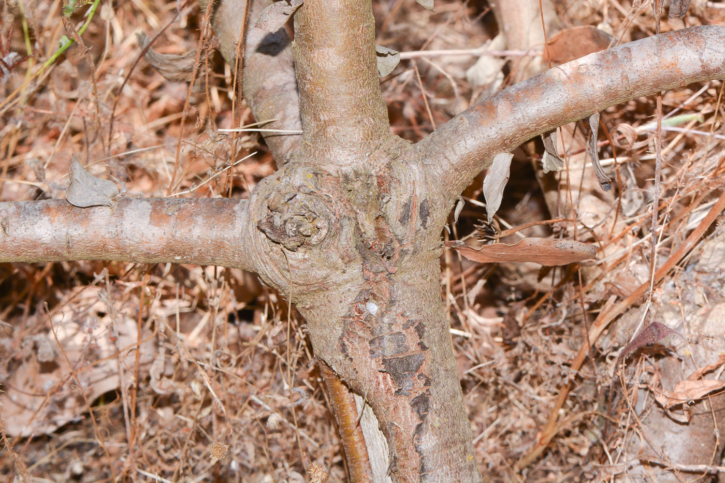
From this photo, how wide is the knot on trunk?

37 mm.

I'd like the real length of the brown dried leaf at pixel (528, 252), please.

91 mm.

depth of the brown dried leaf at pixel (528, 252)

372 mm.

